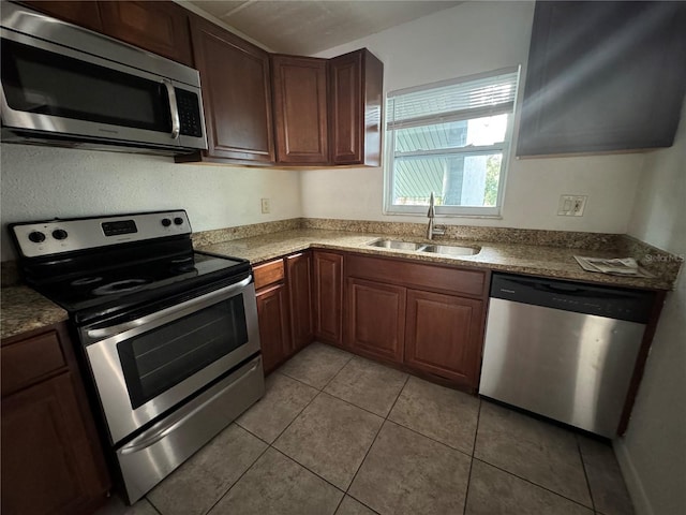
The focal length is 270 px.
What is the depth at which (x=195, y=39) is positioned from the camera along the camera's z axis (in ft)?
4.75

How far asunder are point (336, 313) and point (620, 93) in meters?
1.98

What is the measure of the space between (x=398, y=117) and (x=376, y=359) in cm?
188

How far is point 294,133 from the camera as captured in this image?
2002 mm

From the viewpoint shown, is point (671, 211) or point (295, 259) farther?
point (295, 259)

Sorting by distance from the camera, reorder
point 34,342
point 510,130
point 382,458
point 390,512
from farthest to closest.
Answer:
point 510,130, point 382,458, point 390,512, point 34,342

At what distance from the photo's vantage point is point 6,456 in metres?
0.85

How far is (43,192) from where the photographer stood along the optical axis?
129 centimetres

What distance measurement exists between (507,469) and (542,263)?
1.01 meters

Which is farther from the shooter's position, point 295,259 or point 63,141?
point 295,259

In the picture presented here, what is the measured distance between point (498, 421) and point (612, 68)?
1.86 meters

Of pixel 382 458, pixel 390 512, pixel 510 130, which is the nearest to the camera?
pixel 390 512

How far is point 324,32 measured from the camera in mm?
2055

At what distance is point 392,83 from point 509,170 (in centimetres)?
108

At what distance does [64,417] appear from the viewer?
3.17 ft

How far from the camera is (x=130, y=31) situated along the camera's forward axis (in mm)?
1210

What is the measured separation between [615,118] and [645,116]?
10cm

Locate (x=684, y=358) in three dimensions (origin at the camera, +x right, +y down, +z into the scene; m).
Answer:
(1.23, 0.37, 0.99)

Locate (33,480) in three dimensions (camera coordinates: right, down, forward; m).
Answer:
(-1.04, 0.74, 0.92)

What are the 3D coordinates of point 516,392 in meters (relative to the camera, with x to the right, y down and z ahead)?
(0.98, 0.76, 1.55)

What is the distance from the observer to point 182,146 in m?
1.40

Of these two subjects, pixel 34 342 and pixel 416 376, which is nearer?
pixel 34 342

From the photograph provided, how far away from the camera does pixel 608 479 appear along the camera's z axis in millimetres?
1241
